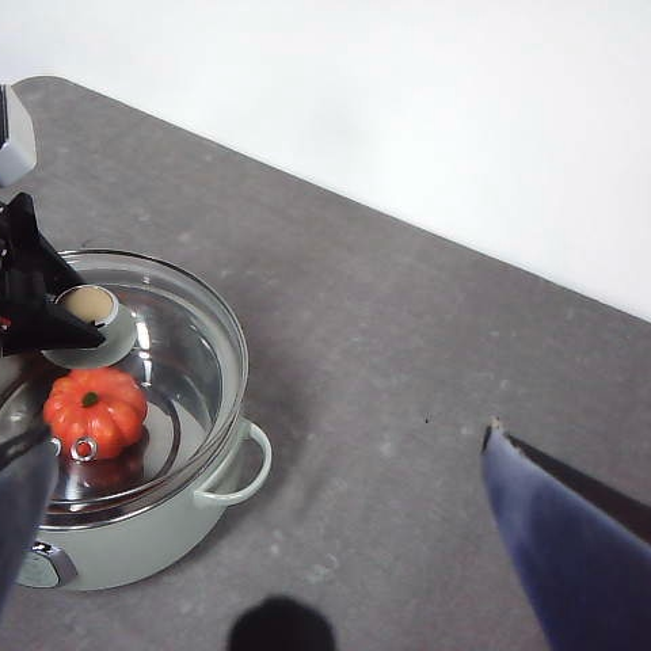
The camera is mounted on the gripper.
### Sweeping across the image from its left edge, which of the lid @ (194, 341) or the dark green stem @ (88, 399) would the gripper draw level with first?
the dark green stem

### Passing an item from the spot of the dark green stem @ (88, 399) to the spot of the lid @ (194, 341), which image direction does it move: right or left?
right

